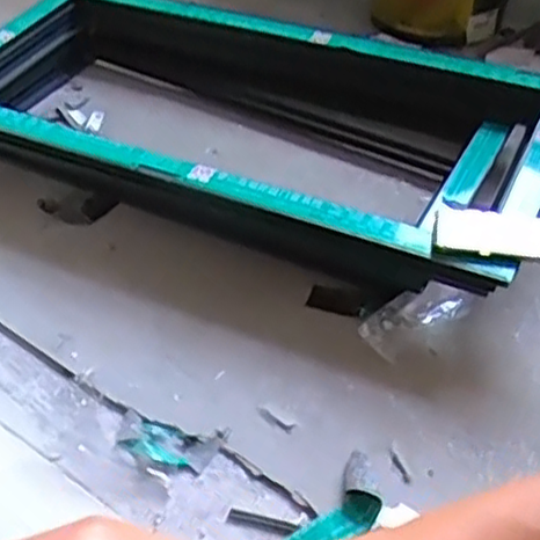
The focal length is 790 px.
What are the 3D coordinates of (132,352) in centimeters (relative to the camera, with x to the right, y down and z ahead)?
(-18.0, 10.9, 103.2)

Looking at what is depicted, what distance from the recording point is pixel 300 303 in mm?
1124

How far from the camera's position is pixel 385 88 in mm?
1354

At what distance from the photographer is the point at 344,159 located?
1.345 meters

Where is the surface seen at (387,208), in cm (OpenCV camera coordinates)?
(19.9, -10.5, 134.4)

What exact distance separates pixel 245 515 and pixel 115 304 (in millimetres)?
376

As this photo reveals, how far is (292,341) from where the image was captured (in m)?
1.079

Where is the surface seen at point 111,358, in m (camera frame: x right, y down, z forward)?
(-0.207, 0.116, 1.027)

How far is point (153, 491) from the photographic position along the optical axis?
0.902 m

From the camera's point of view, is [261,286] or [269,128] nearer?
[261,286]

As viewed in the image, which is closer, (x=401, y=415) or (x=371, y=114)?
(x=401, y=415)

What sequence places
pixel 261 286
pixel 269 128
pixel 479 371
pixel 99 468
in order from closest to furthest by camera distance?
pixel 99 468
pixel 479 371
pixel 261 286
pixel 269 128

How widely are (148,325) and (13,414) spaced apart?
207 mm

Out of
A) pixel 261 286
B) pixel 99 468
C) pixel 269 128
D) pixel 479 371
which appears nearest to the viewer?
pixel 99 468

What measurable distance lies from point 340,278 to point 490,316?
214mm

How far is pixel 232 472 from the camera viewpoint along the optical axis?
3.023 ft

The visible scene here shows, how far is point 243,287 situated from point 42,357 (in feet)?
0.986

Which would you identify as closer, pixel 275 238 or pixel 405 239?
pixel 405 239

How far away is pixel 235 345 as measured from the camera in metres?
1.040

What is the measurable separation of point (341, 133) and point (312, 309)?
40.6 centimetres

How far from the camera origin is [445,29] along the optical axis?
154.9 cm

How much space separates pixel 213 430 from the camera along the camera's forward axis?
962 millimetres

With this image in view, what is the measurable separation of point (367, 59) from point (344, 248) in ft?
1.419
